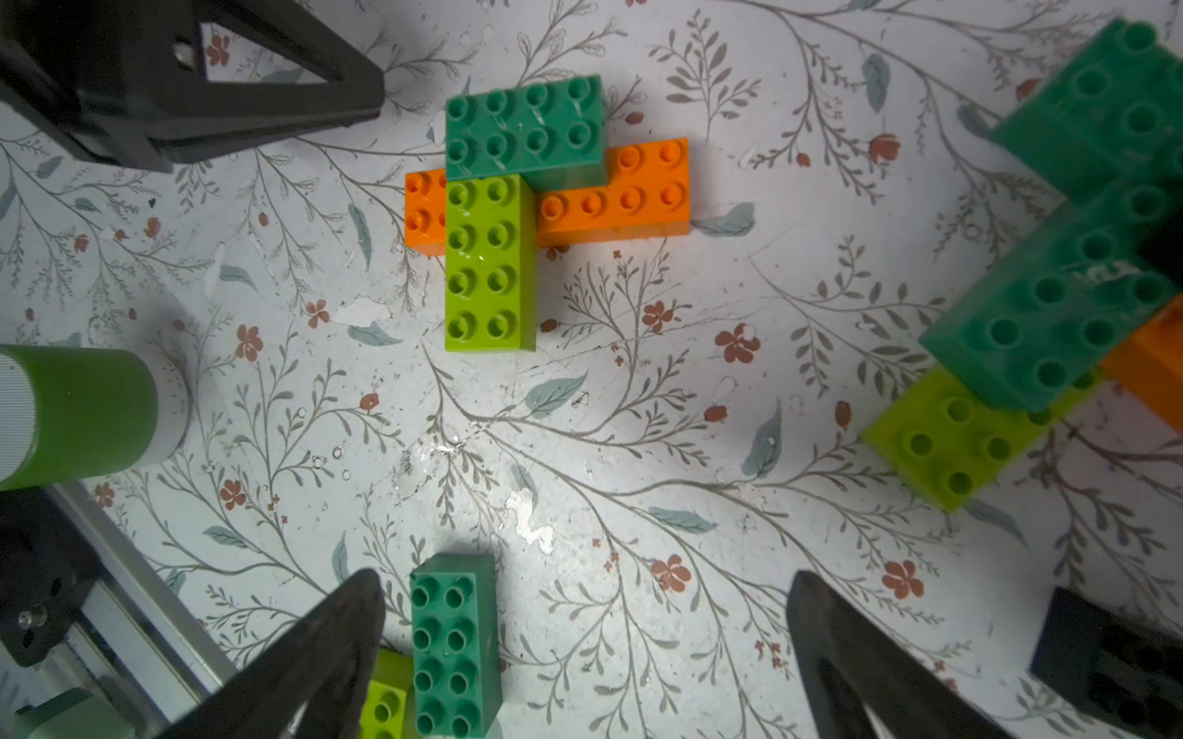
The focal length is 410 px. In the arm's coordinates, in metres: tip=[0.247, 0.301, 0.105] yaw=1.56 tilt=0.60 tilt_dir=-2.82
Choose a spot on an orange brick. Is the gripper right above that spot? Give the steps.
Orange brick: at (617, 191)
Spot straight below the gripper: (633, 505)
Error right in the image: about -0.003 m
Error up in the image: about 0.123 m
Image right, in the arm's axes = (cos(yaw), sin(yaw)) = (cos(1.56), sin(1.56)) = (0.011, 1.000)
Image up, in the arm's axes = (-sin(yaw), cos(yaw)) = (-1.000, 0.011)
Move = error right * image right + error up * image up = -0.003 * (0.011, 1.000) + 0.123 * (-1.000, 0.011) = (-0.123, -0.002) m
New position = tip + move = (0.247, 0.301) + (-0.123, -0.002) = (0.124, 0.299) m
Distance to move = sqrt((-0.123)^2 + (-0.002)^2) = 0.123 m
Lined up (within 0.02 m)? 0.123 >= 0.02, so no
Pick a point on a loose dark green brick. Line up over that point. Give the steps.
Loose dark green brick: at (453, 646)
Spot straight below the gripper: (633, 505)
Error right in the image: about -0.073 m
Error up in the image: about -0.055 m
Image right, in the arm's axes = (cos(yaw), sin(yaw)) = (cos(1.56), sin(1.56)) = (0.011, 1.000)
Image up, in the arm's axes = (-sin(yaw), cos(yaw)) = (-1.000, 0.011)
Move = error right * image right + error up * image up = -0.073 * (0.011, 1.000) + (-0.055) * (-1.000, 0.011) = (0.054, -0.074) m
New position = tip + move = (0.247, 0.301) + (0.054, -0.074) = (0.301, 0.227) m
Distance to move = sqrt(0.054^2 + (-0.074)^2) = 0.092 m
Lined up before the move (within 0.02 m)? 0.092 >= 0.02, so no
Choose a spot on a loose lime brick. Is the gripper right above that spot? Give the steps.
Loose lime brick: at (384, 697)
Spot straight below the gripper: (633, 505)
Error right in the image: about -0.107 m
Error up in the image: about -0.080 m
Image right, in the arm's axes = (cos(yaw), sin(yaw)) = (cos(1.56), sin(1.56)) = (0.011, 1.000)
Image up, in the arm's axes = (-sin(yaw), cos(yaw)) = (-1.000, 0.011)
Move = error right * image right + error up * image up = -0.107 * (0.011, 1.000) + (-0.080) * (-1.000, 0.011) = (0.079, -0.108) m
New position = tip + move = (0.247, 0.301) + (0.079, -0.108) = (0.326, 0.193) m
Distance to move = sqrt(0.079^2 + (-0.108)^2) = 0.134 m
Lined up (within 0.02 m)? 0.134 >= 0.02, so no
